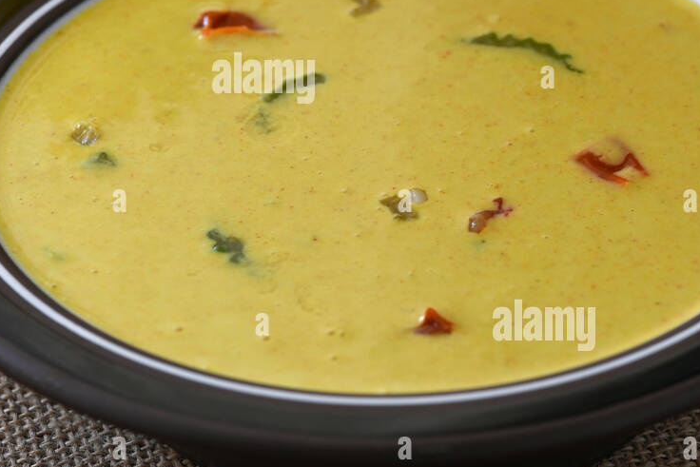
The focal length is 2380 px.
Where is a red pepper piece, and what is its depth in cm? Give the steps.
Pixel: (225, 23)
Endpoints: (194, 23), (266, 28)
Size in pixels = sqrt((266 - 194)**2 + (28 - 23)**2) = 72 px
True size ~ 1.7 cm
Distance from the camera = focal length * true size / size in pixels = 2380 * 1.7 / 72 = 56.2 cm
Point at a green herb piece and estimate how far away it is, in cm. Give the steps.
Pixel: (525, 45)
Endpoints: (474, 35), (581, 68)
Size in pixels = sqrt((581 - 474)**2 + (68 - 35)**2) = 112 px
True size ~ 2.5 cm
Distance from the camera = focal length * true size / size in pixels = 2380 * 2.5 / 112 = 53.1 cm
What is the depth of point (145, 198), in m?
0.49
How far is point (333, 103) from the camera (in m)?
0.52
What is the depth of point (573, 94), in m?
0.52
